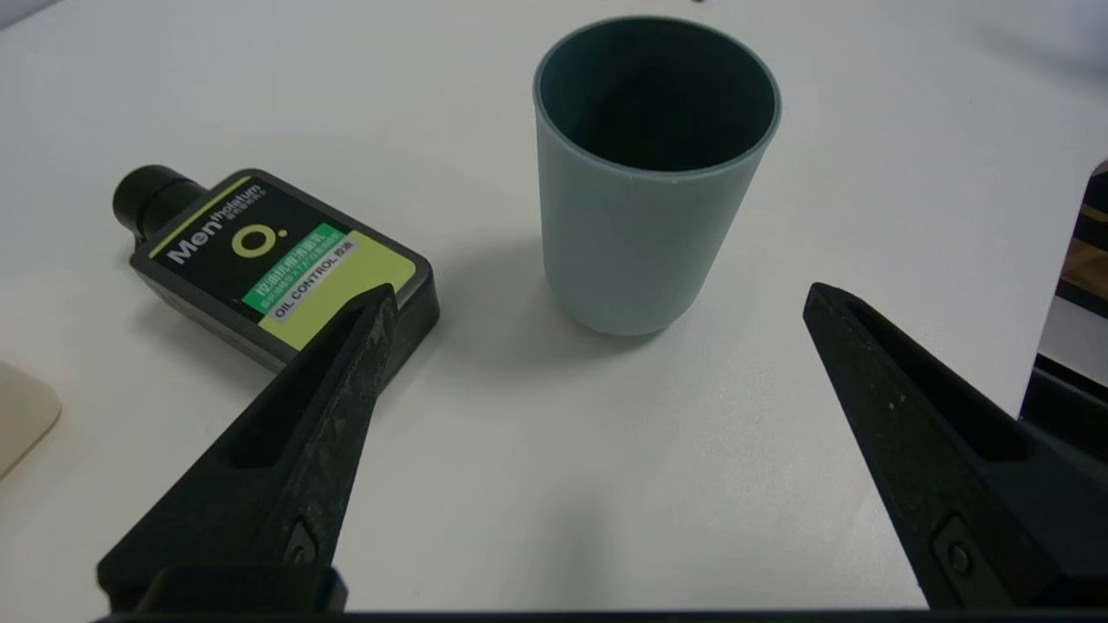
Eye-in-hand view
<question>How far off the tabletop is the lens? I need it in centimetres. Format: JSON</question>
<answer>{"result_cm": 21.5}</answer>
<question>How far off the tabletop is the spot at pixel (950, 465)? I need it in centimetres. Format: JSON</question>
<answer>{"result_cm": 13.6}</answer>
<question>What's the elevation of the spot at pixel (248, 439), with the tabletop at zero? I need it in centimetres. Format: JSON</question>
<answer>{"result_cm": 13.6}</answer>
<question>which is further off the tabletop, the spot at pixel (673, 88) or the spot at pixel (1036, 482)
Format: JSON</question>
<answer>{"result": "spot at pixel (1036, 482)"}</answer>
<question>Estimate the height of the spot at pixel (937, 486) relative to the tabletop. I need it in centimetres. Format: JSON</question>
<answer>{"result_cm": 13.2}</answer>
